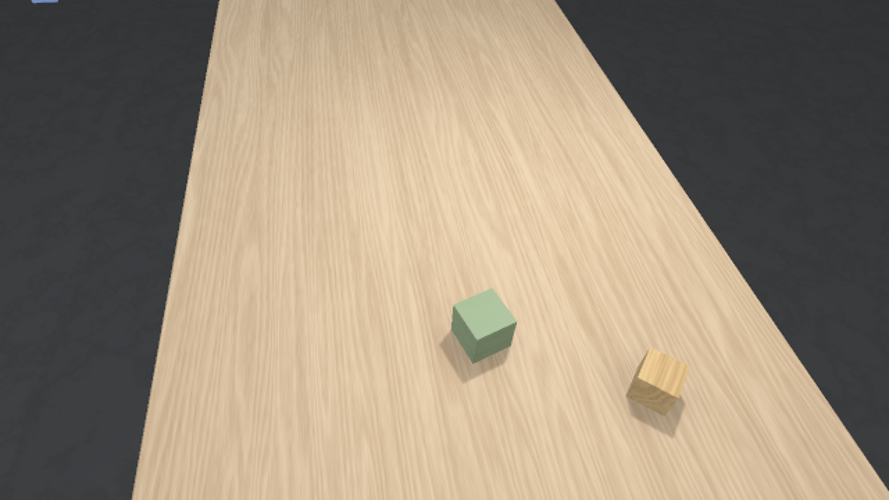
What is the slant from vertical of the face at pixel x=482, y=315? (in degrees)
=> 90
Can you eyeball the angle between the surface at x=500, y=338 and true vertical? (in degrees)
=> 0
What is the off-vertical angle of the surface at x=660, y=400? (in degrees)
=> 0
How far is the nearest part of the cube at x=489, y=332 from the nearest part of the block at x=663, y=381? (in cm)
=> 11.8
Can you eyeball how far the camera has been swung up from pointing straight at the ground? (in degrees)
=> 41
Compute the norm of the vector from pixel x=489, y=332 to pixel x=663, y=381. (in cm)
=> 16.1
